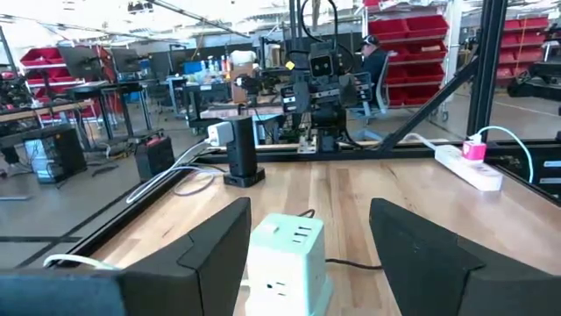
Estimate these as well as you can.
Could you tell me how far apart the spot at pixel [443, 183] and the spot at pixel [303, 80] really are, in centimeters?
34.7 centimeters
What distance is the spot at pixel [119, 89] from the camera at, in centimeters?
408.9 centimeters
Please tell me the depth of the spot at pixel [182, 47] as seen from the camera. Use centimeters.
456.6 centimeters
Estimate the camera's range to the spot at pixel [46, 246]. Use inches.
75.0 inches
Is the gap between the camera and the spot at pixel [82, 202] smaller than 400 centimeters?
yes
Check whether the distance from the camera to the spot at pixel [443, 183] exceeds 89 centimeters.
no
